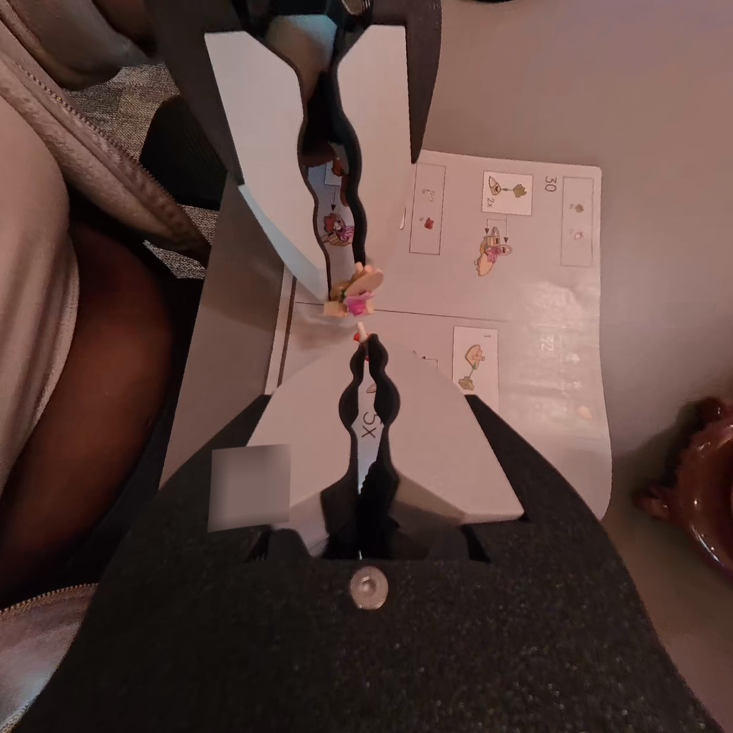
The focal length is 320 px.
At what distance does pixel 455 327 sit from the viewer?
17.5cm

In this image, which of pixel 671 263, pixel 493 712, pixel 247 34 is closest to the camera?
pixel 493 712

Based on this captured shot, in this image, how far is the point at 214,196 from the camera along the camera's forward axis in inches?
9.72

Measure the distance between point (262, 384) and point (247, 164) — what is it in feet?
0.332

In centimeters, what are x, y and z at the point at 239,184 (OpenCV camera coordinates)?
(-4.6, -6.7, 11.8)

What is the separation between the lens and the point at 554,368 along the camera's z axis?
17.1 cm

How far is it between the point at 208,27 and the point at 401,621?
0.159m

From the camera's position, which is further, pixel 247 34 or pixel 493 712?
pixel 247 34

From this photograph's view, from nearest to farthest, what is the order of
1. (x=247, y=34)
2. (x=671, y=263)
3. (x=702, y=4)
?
(x=247, y=34) → (x=671, y=263) → (x=702, y=4)

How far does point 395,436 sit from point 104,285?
0.210 m

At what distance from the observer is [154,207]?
245 millimetres

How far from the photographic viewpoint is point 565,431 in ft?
0.538

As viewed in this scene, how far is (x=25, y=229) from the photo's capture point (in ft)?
0.455

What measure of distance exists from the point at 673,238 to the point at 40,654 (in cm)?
39.7

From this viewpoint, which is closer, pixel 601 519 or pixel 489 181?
pixel 601 519

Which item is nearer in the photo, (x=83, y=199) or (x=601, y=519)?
(x=601, y=519)

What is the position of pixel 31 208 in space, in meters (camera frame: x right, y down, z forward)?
(-0.146, -0.069, 0.142)

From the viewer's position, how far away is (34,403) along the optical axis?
150 mm

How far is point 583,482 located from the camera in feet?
0.517

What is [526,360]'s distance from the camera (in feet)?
0.563

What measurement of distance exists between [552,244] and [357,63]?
0.443 feet

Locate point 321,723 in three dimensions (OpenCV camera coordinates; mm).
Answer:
(-5, 42, 38)

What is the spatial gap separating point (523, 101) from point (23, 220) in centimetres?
26.8
